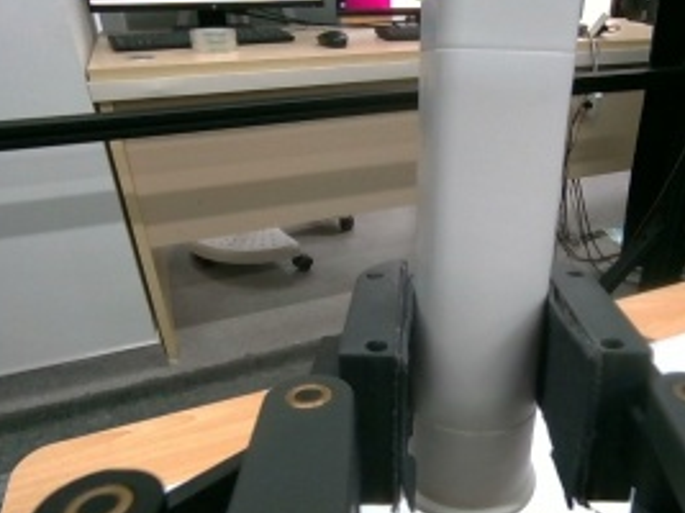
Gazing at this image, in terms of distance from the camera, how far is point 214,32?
1.319m

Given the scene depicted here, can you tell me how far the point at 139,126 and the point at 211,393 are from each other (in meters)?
0.682

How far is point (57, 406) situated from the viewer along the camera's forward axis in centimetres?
137.4

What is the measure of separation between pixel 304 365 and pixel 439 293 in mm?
1391

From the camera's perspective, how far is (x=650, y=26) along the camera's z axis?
1730 mm

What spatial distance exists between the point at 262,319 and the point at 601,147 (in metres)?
1.150

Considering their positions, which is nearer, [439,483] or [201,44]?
[439,483]

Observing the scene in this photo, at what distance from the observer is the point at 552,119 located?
0.078 metres

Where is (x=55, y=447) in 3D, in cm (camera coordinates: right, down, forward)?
(-22.4, 15.1, 46.3)

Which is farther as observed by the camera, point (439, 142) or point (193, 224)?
point (193, 224)

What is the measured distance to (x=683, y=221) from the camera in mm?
1383

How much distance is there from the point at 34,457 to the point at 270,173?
102.2 cm

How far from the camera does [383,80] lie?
1.314 m

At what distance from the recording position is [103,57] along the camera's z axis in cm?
128.8

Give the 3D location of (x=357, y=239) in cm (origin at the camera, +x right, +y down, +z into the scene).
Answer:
(6.3, -6.0, 206.4)

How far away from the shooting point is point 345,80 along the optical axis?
4.212 feet

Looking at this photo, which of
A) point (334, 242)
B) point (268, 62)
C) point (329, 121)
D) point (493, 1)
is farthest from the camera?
point (334, 242)
